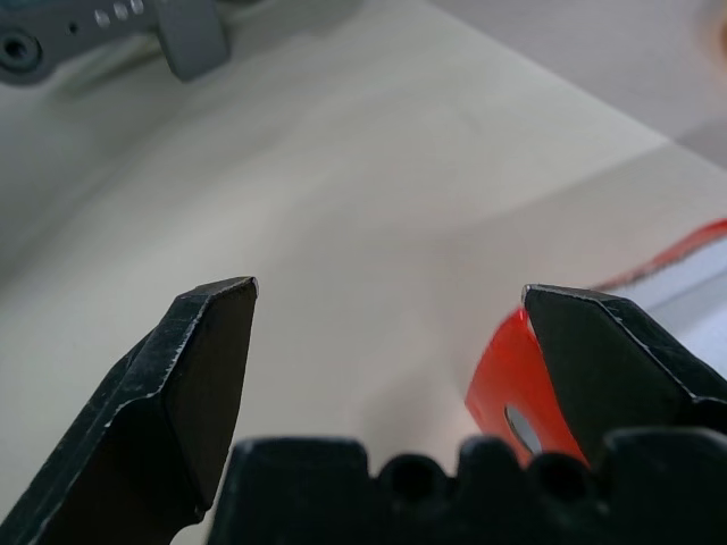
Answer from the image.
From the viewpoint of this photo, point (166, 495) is 6.4 cm away.
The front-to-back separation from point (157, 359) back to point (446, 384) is 9.3 cm.
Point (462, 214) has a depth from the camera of 20.4 cm.
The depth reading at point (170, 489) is 6.4 cm.
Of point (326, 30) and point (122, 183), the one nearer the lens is point (122, 183).
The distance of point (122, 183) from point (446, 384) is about 18.9 cm.
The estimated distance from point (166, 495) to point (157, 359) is 2.0 cm.
